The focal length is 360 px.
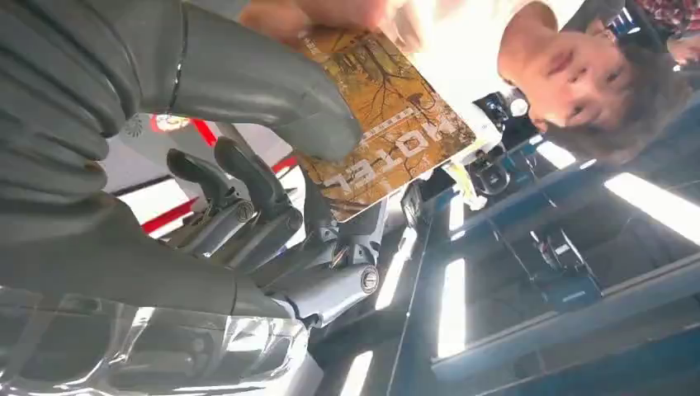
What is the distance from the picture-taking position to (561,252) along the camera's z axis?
2041 mm

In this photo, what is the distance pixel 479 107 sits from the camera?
6.383ft

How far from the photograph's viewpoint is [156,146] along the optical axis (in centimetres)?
128.2

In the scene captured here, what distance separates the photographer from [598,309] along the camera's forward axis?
207.1 centimetres

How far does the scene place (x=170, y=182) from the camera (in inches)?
140.98
